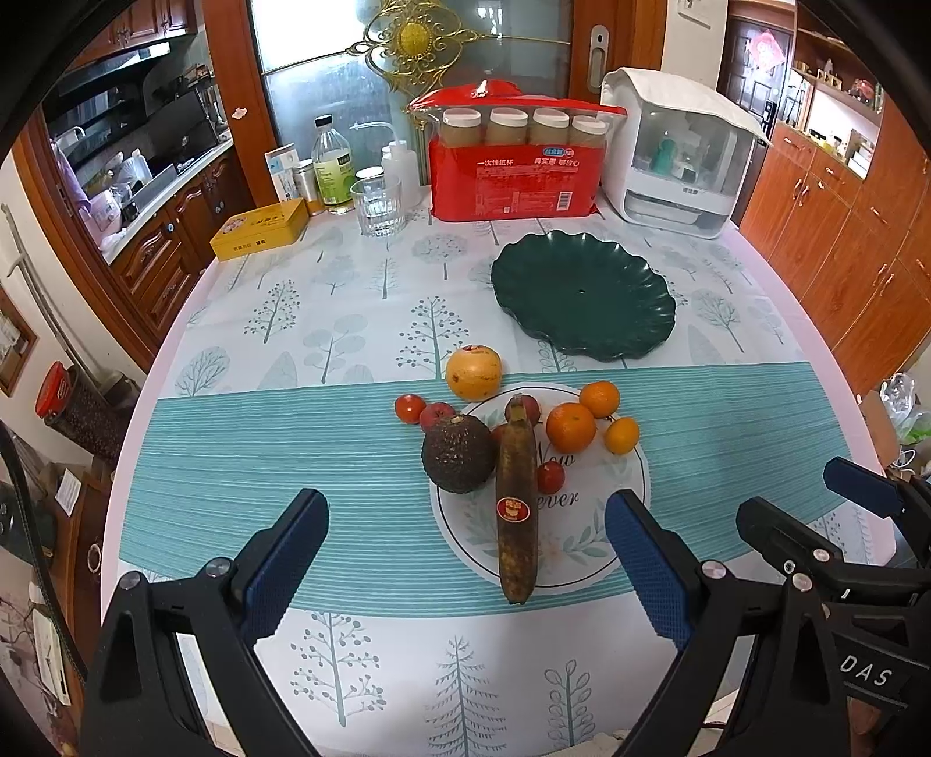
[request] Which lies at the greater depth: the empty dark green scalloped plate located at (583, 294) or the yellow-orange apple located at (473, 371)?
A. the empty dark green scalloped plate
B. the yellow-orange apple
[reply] A. the empty dark green scalloped plate
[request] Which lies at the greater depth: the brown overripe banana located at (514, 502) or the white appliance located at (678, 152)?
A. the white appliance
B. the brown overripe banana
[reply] A. the white appliance
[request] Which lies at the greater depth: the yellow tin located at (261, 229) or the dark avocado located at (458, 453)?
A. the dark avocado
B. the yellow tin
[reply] B. the yellow tin
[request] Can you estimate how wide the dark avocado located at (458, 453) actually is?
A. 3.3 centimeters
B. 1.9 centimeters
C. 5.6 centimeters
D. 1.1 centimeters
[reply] C. 5.6 centimeters
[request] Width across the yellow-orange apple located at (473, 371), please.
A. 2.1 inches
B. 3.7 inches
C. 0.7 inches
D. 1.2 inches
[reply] A. 2.1 inches
